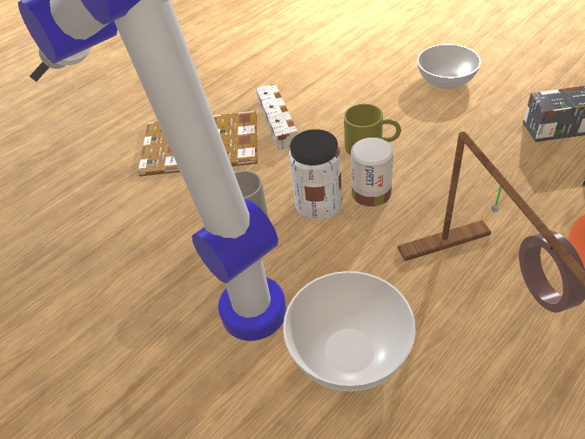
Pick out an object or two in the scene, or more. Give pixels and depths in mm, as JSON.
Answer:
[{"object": "bowl", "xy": [448, 65], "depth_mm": 1277}, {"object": "jar", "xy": [316, 173], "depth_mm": 912}]

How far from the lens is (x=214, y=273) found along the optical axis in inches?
29.65

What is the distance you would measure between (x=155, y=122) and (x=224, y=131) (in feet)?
0.55

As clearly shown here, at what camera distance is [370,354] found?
0.81 metres

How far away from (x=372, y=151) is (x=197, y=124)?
16.33 inches

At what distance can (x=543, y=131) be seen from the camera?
3.513 ft

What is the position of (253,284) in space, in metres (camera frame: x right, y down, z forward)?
(-0.055, 0.092, 0.779)

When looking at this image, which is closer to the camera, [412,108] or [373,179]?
[373,179]

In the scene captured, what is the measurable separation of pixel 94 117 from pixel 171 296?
1.916 feet

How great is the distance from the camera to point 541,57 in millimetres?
1287

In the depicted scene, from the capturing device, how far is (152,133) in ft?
3.96

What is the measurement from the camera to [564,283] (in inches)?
24.67

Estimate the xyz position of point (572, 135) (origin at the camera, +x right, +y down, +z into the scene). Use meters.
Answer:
(0.558, -0.167, 1.085)

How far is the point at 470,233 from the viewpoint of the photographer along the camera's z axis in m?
0.93

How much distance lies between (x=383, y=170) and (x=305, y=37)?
0.65 meters

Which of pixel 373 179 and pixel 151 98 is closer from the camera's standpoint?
pixel 151 98

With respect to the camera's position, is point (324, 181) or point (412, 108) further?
point (412, 108)

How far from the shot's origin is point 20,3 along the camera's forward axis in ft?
2.18
